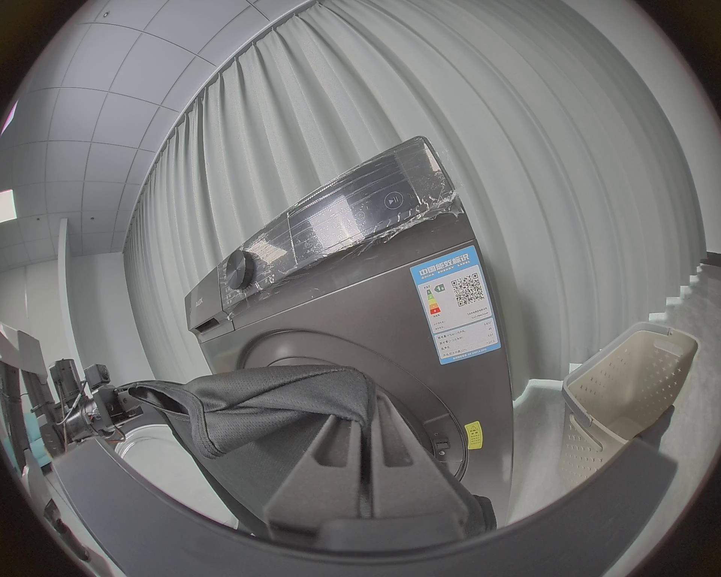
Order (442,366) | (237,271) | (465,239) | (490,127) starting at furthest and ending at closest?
(490,127), (237,271), (442,366), (465,239)

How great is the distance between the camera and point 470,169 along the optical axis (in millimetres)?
601

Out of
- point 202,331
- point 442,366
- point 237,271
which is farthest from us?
point 202,331

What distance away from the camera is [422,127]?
0.612 m

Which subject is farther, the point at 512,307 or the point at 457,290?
the point at 512,307

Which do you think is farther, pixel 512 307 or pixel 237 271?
pixel 512 307

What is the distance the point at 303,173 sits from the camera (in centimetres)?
81.0

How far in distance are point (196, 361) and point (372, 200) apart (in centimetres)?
191.2

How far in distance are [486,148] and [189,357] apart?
243.5 centimetres

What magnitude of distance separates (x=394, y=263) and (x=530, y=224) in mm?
717

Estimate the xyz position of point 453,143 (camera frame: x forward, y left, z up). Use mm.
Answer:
(591, -351, 549)

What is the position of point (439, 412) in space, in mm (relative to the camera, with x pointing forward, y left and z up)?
(209, -99, -155)

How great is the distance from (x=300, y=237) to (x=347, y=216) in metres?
0.065

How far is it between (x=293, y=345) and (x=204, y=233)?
1231 mm

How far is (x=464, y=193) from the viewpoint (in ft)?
2.044

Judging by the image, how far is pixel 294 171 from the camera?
80.2cm

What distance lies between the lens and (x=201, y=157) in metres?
1.026

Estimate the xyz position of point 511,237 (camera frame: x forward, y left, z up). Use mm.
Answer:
(589, -544, 184)

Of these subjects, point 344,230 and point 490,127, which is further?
point 490,127

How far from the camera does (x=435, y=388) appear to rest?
0.202 meters

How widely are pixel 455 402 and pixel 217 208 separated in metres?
1.394

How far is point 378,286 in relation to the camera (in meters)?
0.202

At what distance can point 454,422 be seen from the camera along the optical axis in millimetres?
202
